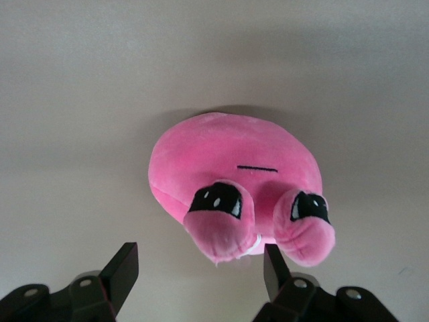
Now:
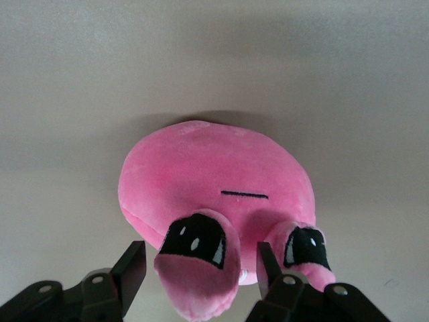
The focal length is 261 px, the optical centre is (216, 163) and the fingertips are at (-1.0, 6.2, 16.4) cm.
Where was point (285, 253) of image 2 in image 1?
[292, 211]
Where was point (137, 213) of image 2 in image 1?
[166, 189]
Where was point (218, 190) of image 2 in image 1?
[234, 165]
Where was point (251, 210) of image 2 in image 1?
[262, 181]
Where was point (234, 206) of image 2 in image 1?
[249, 178]
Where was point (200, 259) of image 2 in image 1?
[222, 212]
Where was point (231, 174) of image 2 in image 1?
[245, 152]
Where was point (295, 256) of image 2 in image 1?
[299, 213]
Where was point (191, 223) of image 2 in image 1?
[213, 189]
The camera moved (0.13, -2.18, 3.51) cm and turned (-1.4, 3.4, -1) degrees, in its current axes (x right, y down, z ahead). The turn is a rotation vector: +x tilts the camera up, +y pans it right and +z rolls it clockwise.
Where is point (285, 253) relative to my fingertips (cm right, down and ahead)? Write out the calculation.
Same point in image 1: (292, 211)
Lens distortion: small
Without the rotation = (292, 211) rotated by (1.4, -3.4, 1) degrees = (274, 205)
Shift in y = 205 - 253 = -48 px
Pixels from centre = 205 - 163 = 42 px
Depth = (focal length × move down - pixels from centre × move ahead) / shift = (261 × (-2.18) - 42 × 3.51) / (-48) = (-568.98 - 147.42) / (-48) = -716.4 / (-48) = 14.9 cm
Right of the camera = (x - centre x) × depth / focal length = (285 - 216) × 14.9 / 261 = 3.9 cm
Down from the camera = (y - centre y) × depth / focal length = (253 - 163) × 14.9 / 261 = 5.1 cm
From the fingertips = (right, down, depth) - fingertips = (3.9, 5.1, 14.9) - (-1.0, 6.2, 16.4) = (4.9, -1.1, -1.5) cm
Is that point where the fingertips would close? no
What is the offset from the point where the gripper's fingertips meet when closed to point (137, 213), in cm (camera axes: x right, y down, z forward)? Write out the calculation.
Same point in image 1: (166, 189)
Lens distortion: small
Without the rotation = (166, 189) rotated by (1.4, -3.4, 1) degrees = (149, 182)
Shift in y = 182 - 213 = -31 px
Pixels from centre = 182 - 163 = 19 px
Depth = (focal length × move down - pixels from centre × move ahead) / shift = (261 × (-2.18) - 19 × 3.51) / (-31) = (-568.98 - 66.69) / (-31) = -635.67 / (-31) = 20.5 cm
Right of the camera = (x - centre x) × depth / focal length = (137 - 216) × 20.5 / 261 = -6.2 cm
Down from the camera = (y - centre y) × depth / focal length = (213 - 163) × 20.5 / 261 = 3.9 cm
From the fingertips = (right, down, depth) - fingertips = (-6.2, 3.9, 20.5) - (-1.0, 6.2, 16.4) = (-5.2, -2.3, 4.1) cm
Is that point where the fingertips would close? no
